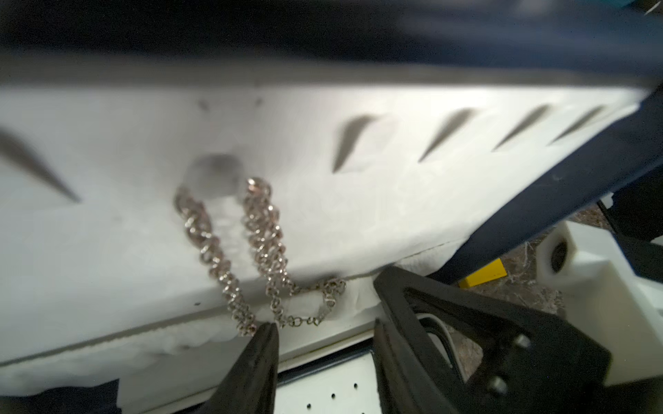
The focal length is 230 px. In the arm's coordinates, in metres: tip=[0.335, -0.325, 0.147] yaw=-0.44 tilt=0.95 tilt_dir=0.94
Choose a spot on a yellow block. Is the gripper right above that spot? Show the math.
Yellow block: pixel (489, 273)
Spot straight below the gripper: (303, 329)
Error right in the image ≈ 0.224 m
Error up in the image ≈ 0.052 m
Image right, in the arm's axes = (cos(yaw), sin(yaw)) = (cos(-0.44), sin(-0.44)) = (0.905, -0.426)
Image up, in the arm's axes = (-sin(yaw), cos(yaw)) = (0.426, 0.905)
Move = error right × image right + error up × image up = 0.224 × (0.905, -0.426) + 0.052 × (0.426, 0.905) = (0.225, -0.048) m
Target = tip + move = (0.335, -0.325) + (0.225, -0.048) = (0.560, -0.373) m
Length of the move = √(0.225² + (-0.048)²) = 0.230 m
Lined up (within 0.02 m)? 0.230 ≥ 0.02, so no
